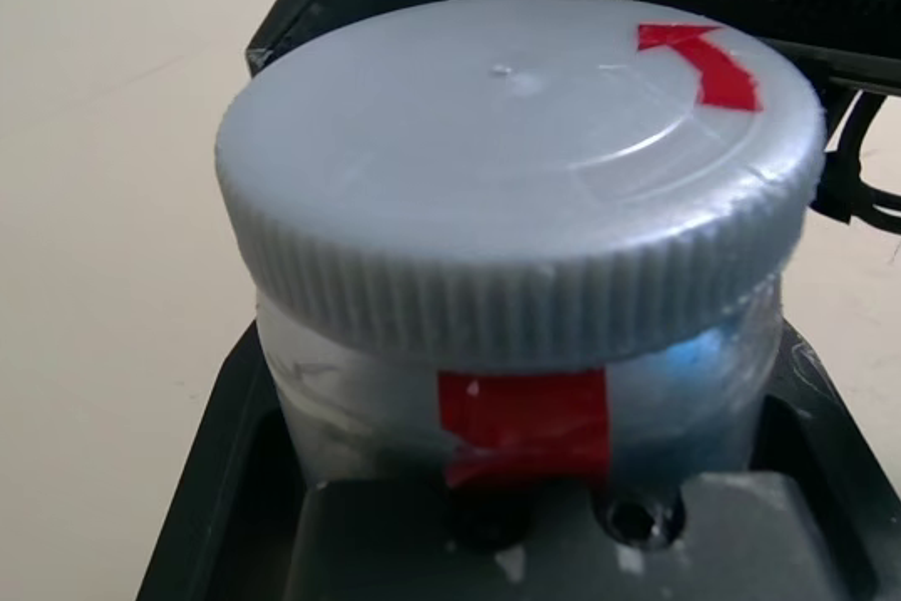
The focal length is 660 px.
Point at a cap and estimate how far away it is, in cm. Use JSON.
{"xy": [543, 181], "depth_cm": 5.7}
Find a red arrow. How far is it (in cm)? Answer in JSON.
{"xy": [729, 86], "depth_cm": 6.9}
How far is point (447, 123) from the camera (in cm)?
6.6
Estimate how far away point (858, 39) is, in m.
0.112
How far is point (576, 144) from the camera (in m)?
0.061
